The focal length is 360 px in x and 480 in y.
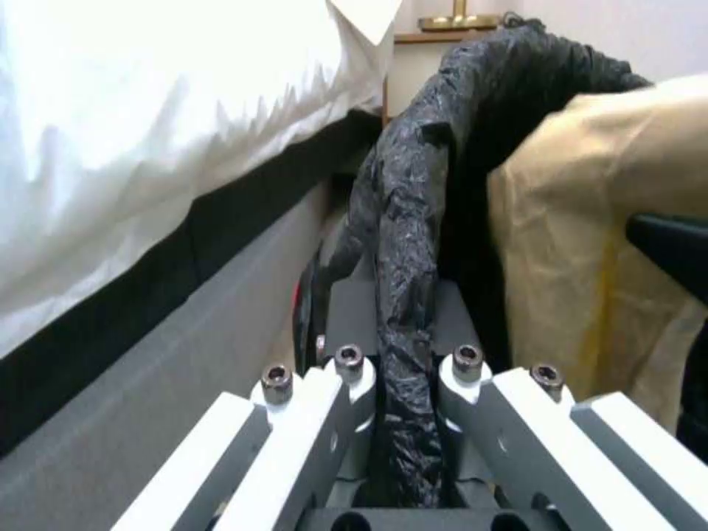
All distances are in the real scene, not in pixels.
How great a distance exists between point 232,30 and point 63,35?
0.223 m

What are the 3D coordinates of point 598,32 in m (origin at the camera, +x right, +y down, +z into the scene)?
(0.724, -0.527, 1.070)

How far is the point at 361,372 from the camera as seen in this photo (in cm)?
9.0

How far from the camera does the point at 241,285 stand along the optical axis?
23.76 inches

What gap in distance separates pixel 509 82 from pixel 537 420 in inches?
4.24

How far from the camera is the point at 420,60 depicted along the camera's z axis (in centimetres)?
96.1

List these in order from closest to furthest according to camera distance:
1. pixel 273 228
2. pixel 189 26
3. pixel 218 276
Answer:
pixel 189 26 < pixel 218 276 < pixel 273 228

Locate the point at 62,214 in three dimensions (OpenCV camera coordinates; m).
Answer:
(-0.244, -0.033, 0.298)

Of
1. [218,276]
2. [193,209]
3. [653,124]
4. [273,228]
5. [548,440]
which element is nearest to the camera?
[548,440]

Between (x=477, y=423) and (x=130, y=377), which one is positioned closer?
(x=477, y=423)

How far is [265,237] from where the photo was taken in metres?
0.692

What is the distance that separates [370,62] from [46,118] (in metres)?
0.733

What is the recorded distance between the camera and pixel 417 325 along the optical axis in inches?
3.63

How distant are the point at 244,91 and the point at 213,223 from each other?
0.515 feet

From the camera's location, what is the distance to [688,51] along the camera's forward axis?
3.312 feet

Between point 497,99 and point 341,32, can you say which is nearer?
point 497,99

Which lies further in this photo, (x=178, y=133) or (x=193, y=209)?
(x=193, y=209)

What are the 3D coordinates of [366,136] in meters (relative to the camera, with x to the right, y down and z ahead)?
(0.033, -0.319, 1.161)

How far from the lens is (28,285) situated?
0.970 ft

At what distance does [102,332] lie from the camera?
15.71 inches

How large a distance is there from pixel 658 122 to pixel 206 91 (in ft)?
1.433

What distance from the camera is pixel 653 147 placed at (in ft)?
0.321
